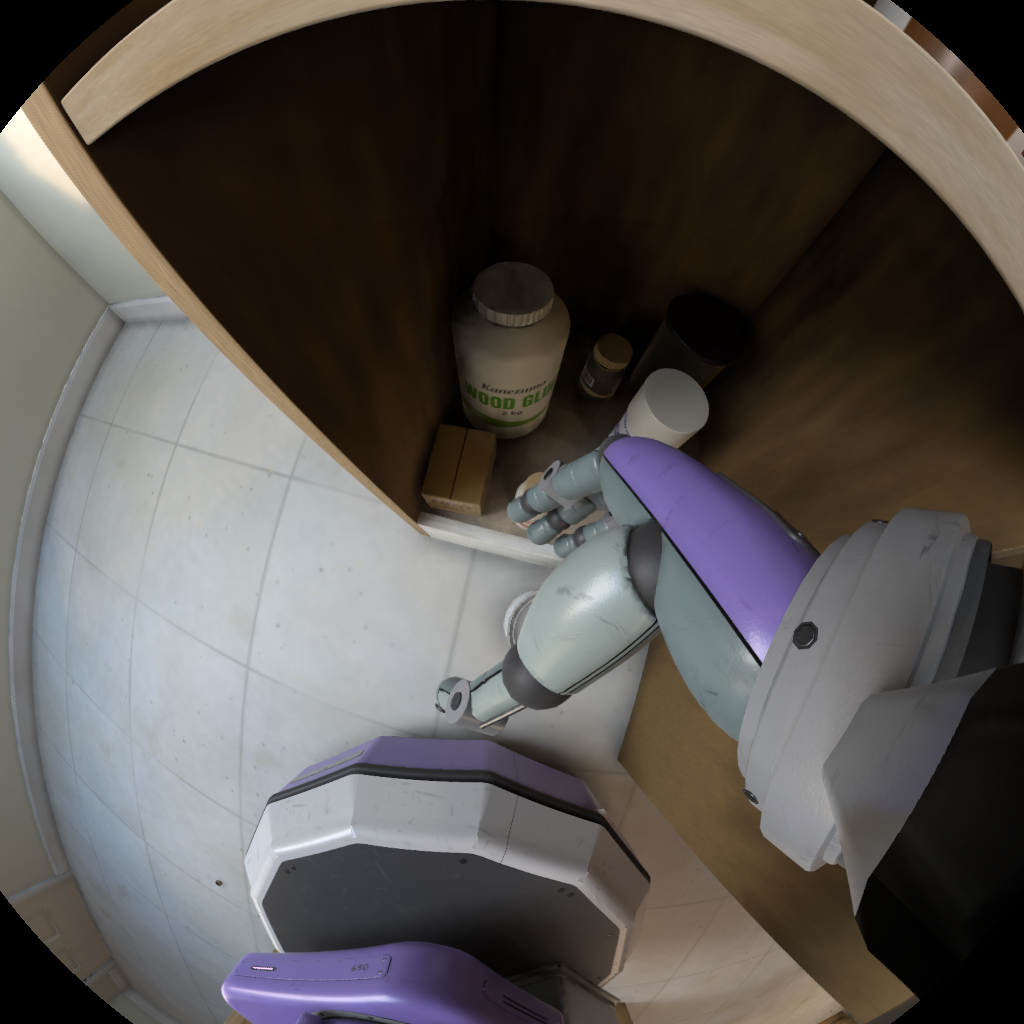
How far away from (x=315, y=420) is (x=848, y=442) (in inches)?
15.22

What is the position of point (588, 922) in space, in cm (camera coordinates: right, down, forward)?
(9.2, 49.1, 26.2)

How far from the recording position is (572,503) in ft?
0.551

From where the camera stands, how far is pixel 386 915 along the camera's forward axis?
25.3 centimetres

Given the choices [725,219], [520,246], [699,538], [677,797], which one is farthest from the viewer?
[520,246]

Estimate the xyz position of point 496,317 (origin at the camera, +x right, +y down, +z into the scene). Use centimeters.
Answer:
(-1.4, -17.0, 30.7)

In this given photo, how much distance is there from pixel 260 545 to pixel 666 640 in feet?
2.307

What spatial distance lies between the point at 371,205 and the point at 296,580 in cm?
58.4

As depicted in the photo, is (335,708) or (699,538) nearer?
(699,538)

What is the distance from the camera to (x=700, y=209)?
29.2 cm

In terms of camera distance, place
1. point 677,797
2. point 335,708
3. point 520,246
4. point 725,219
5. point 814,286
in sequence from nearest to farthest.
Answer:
1. point 814,286
2. point 725,219
3. point 677,797
4. point 520,246
5. point 335,708

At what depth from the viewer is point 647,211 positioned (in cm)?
32.0

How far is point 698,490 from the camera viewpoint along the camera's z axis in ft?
0.257

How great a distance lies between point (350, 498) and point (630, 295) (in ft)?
1.774

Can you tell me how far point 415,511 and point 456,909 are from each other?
497mm

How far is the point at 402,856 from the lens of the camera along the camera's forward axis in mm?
279

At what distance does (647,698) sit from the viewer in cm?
52.0

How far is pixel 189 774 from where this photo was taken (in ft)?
1.529

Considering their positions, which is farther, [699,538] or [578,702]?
[578,702]

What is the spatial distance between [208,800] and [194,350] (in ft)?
3.406

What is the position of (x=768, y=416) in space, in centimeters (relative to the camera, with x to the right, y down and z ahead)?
(29.0, -10.8, 35.8)

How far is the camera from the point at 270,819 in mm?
308

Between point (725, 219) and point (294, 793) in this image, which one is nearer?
point (725, 219)
